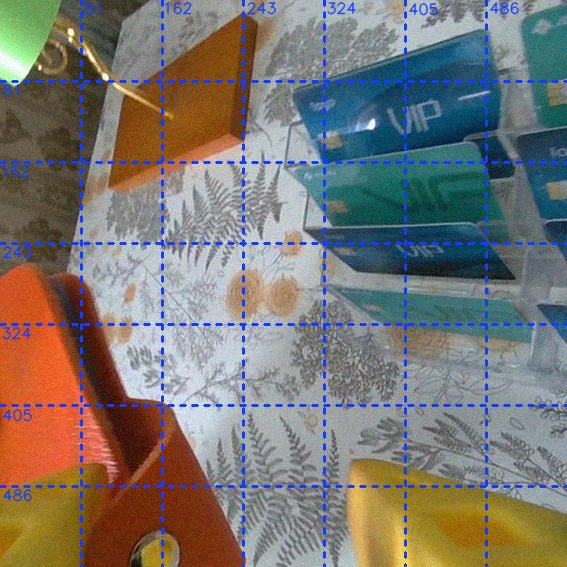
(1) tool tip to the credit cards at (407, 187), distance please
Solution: about 0.159m
